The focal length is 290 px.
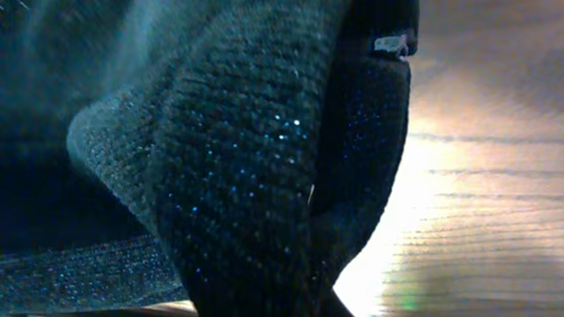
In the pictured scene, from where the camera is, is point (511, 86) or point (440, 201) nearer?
point (511, 86)

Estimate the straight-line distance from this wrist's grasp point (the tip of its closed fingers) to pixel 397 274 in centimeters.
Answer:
16.0

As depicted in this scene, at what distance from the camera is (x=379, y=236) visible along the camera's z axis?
8.41 inches

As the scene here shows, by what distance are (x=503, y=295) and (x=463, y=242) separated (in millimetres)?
46

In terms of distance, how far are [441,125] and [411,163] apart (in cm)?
3.1

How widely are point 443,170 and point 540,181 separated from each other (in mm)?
56

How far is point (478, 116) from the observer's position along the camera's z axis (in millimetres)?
181

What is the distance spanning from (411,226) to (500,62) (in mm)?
119

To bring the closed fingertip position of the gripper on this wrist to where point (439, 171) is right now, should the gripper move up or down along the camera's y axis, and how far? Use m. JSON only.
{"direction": "up", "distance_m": 0.025}

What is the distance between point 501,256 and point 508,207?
36mm

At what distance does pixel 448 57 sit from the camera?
17.9cm

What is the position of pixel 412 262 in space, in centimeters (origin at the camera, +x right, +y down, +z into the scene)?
(9.9, 7.8, 21.1)

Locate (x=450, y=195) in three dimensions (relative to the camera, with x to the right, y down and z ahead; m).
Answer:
(0.118, 0.027, 0.195)

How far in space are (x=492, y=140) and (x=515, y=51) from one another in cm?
5.4

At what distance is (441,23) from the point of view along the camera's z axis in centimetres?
17.7

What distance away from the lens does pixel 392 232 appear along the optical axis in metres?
0.210

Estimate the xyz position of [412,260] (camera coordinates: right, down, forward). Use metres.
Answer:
(0.099, 0.076, 0.210)

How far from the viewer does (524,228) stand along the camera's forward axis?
186 millimetres

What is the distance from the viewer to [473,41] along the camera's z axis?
0.174 m

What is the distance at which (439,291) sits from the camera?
20.9 centimetres

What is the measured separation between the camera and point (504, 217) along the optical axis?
0.617 feet

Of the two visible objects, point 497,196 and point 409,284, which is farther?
point 409,284

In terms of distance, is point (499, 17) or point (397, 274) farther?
point (397, 274)

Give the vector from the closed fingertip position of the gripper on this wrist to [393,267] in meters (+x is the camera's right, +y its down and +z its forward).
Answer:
(0.087, 0.048, 0.120)
